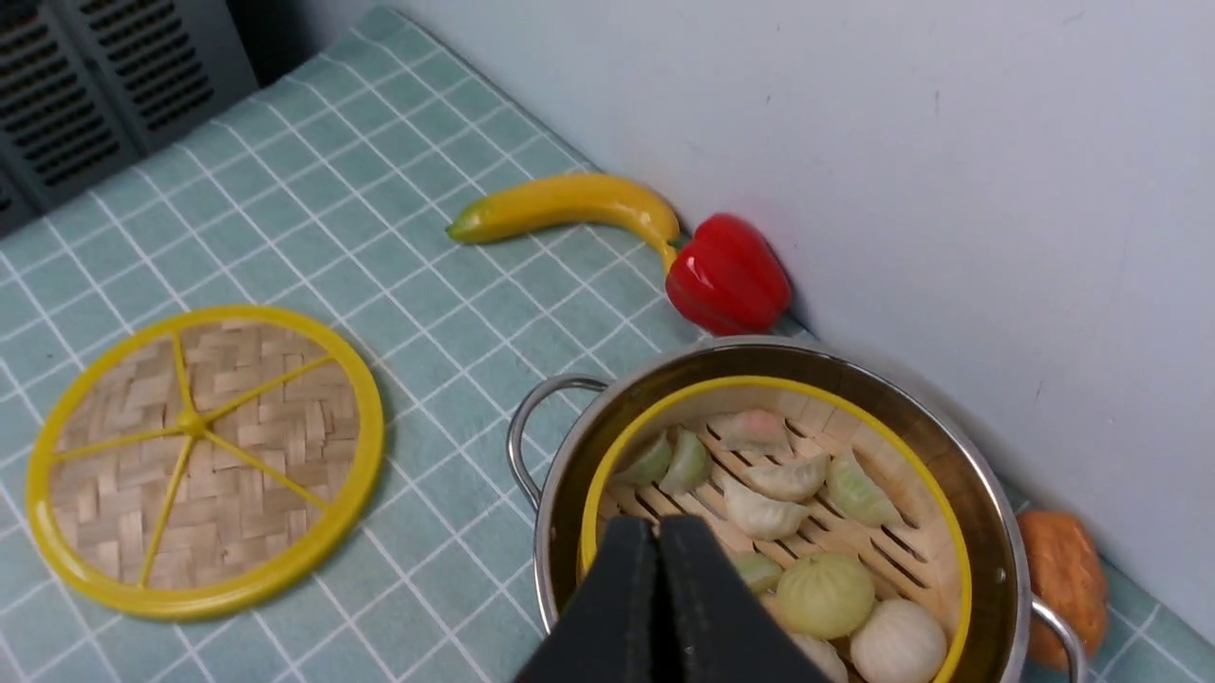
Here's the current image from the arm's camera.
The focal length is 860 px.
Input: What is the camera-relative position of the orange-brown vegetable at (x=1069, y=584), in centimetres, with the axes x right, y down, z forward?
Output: (24.9, 12.8, 48.6)
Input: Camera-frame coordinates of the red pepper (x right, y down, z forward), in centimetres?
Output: (6.9, -5.0, 58.4)
